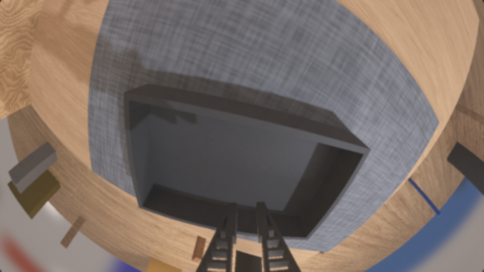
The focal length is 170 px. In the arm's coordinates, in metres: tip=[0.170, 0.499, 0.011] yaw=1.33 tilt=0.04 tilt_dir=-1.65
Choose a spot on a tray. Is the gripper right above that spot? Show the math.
Tray: pixel (235, 161)
Where the gripper would land: (247, 154)
Offset right in the picture ≈ -0.015 m
Offset up in the picture ≈ -0.010 m
Picture right, in the arm's axes = (cos(yaw), sin(yaw)) = (cos(1.33), sin(1.33)) = (0.238, 0.971)
Picture up, in the arm's axes = (-sin(yaw), cos(yaw)) = (-0.971, 0.238)
Move = offset right * picture right + offset up * picture up = -0.015 * (0.238, 0.971) + (-0.010) * (-0.971, 0.238) = (0.006, -0.017) m
Target = tip + move = (0.170, 0.499) + (0.006, -0.017) = (0.176, 0.482) m
Distance to move = sqrt(0.006^2 + (-0.017)^2) = 0.018 m
Lined up (within 0.02 m)? 0.018 < 0.02, so yes
